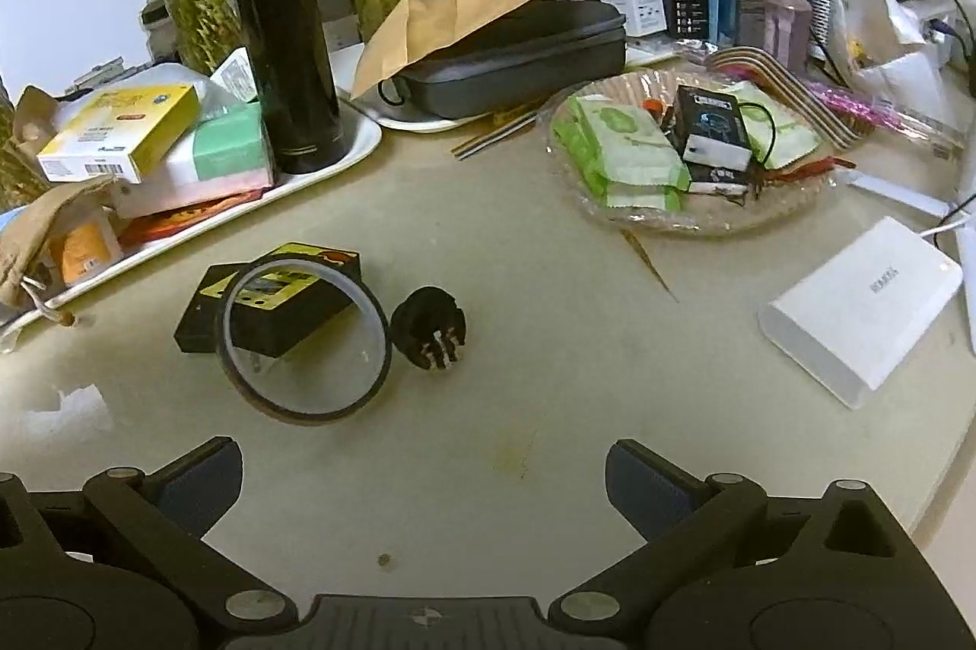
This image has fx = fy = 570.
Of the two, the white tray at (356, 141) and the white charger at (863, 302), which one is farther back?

Farther: the white tray

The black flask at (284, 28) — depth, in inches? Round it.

Its depth is about 15in.

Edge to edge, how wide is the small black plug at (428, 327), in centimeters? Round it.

4cm, roughly.

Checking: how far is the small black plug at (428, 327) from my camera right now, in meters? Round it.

Close to 0.28m.

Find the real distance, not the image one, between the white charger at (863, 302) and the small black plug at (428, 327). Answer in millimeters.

Straight line: 242mm.

